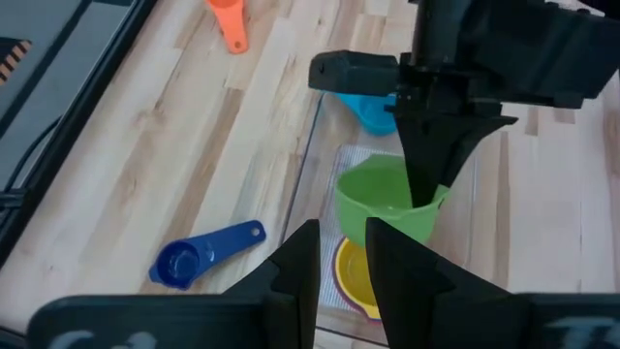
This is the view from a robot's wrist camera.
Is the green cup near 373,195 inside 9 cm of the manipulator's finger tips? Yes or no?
no
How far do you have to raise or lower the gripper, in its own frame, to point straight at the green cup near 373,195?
4.3 cm down
